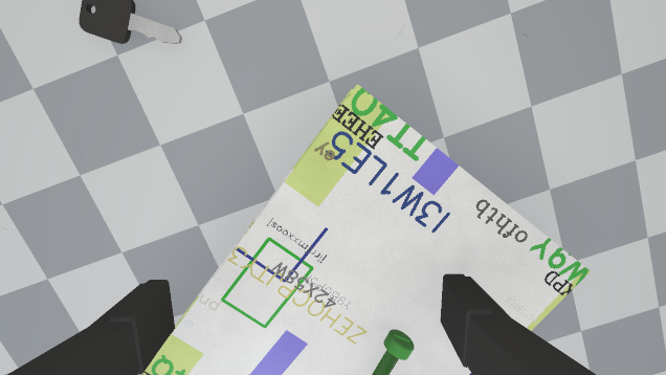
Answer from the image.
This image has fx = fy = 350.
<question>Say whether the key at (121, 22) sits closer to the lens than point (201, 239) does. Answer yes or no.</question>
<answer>Yes.</answer>
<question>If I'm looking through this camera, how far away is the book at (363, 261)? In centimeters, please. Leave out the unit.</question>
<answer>14.0</answer>
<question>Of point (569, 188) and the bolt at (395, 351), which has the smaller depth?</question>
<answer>bolt at (395, 351)</answer>
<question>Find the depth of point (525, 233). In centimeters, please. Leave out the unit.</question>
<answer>13.8</answer>
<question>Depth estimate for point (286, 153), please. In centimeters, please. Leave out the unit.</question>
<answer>16.0</answer>
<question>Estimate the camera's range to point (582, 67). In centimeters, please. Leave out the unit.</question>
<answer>15.4</answer>
